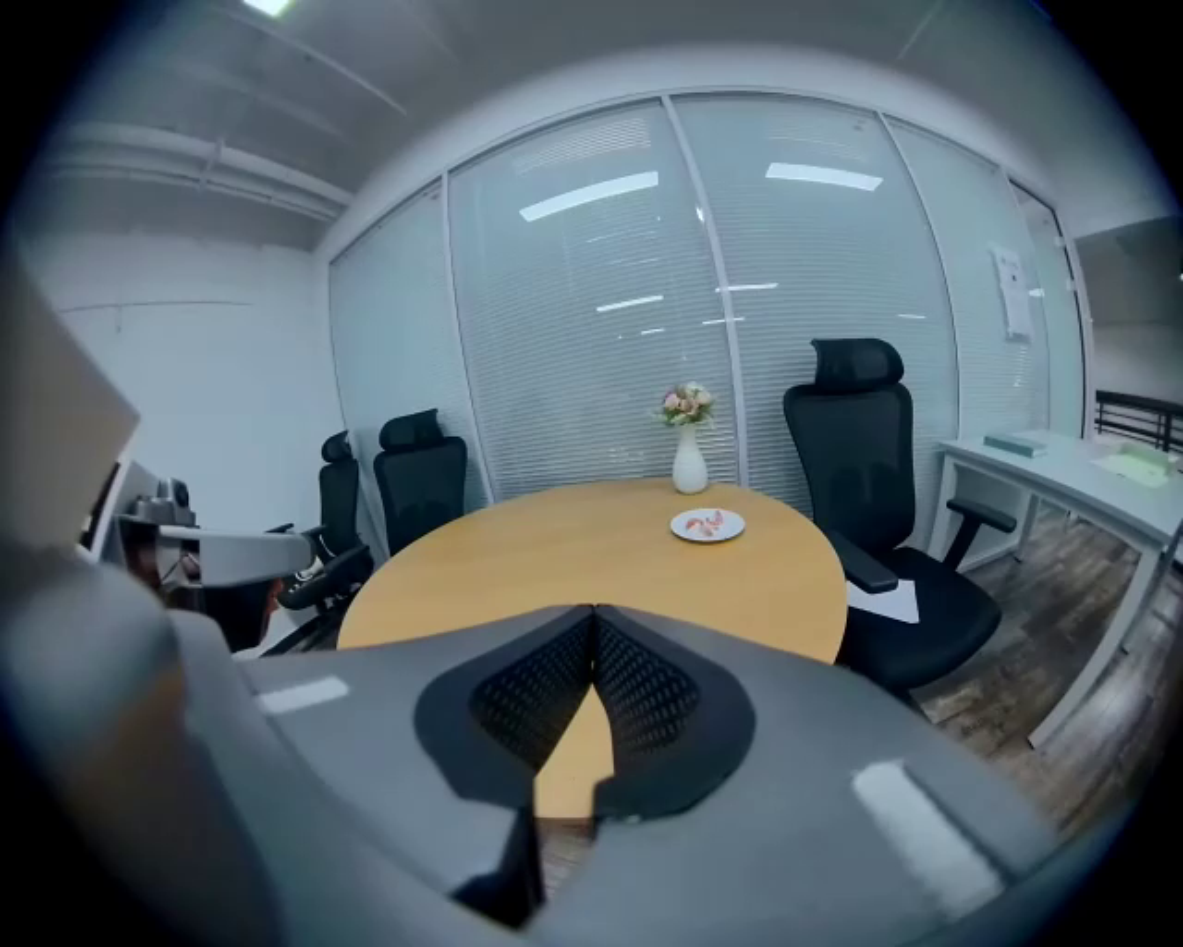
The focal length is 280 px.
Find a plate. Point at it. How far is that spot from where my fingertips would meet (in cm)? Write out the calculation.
Where the fingertips would meet: at (578, 601), depth ≈ 10.7 cm
Plate: at (708, 524), depth ≈ 56.0 cm
Forward = object depth - fingertip depth = 56.0 - 10.7 = 45.3 cm
Right of the fingertips ≈ 24.7 cm
Down from the fingertips ≈ 6.0 cm
Total distance = sqrt(forward^2 + right^2 + down^2) = sqrt(45.3^2 + 24.7^2 + 6.0^2) = 51.9 cm
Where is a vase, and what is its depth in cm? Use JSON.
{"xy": [688, 461], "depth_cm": 76.3}
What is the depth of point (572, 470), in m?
1.134
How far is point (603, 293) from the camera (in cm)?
92.5
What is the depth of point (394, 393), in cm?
126.7
